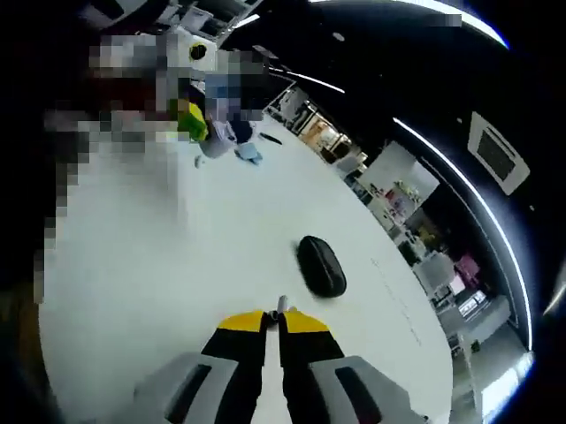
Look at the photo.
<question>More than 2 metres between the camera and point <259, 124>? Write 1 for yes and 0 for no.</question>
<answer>0</answer>
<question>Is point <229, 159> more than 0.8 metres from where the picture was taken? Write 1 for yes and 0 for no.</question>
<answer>0</answer>
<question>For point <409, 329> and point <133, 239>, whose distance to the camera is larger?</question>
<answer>point <409, 329></answer>
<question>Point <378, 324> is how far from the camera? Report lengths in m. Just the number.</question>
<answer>0.247</answer>
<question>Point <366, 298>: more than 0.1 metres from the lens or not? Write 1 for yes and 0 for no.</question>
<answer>1</answer>
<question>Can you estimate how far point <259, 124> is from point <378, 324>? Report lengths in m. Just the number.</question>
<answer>0.890</answer>
